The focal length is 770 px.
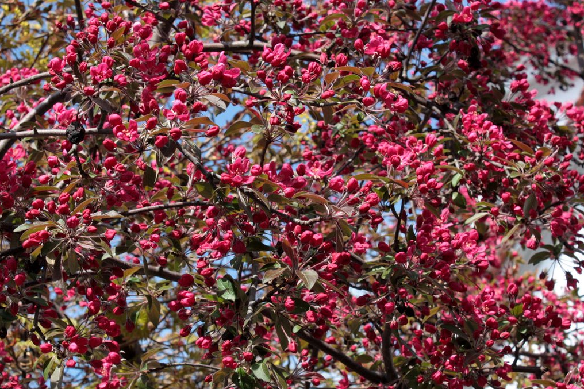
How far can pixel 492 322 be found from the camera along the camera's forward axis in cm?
312

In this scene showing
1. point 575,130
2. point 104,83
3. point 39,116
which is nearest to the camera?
point 104,83

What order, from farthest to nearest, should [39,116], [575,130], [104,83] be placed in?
[575,130] > [39,116] > [104,83]

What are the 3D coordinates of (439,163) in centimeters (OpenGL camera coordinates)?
(59, 12, -315)

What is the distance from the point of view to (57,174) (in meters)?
2.82

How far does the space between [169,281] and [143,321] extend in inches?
45.5

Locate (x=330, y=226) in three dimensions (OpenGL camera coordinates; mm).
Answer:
(221, -188, -4506)

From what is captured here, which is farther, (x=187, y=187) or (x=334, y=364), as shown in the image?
(x=334, y=364)

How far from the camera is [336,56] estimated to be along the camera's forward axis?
2.96 meters

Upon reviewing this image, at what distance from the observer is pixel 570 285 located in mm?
3613

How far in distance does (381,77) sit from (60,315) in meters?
1.54

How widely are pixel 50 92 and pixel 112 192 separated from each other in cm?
121

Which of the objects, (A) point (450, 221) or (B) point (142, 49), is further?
(A) point (450, 221)

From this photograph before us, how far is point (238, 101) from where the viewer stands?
4.31 metres

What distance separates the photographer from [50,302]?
2585mm

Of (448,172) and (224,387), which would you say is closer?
(224,387)

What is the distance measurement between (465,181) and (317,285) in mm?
1408

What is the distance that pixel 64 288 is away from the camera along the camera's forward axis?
2383 mm

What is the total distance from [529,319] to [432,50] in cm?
152

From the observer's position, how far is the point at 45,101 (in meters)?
3.46

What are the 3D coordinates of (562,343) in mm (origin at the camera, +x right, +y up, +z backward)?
(1276, -706, -3721)

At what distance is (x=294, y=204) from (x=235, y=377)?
59 centimetres

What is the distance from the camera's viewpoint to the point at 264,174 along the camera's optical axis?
8.07 ft
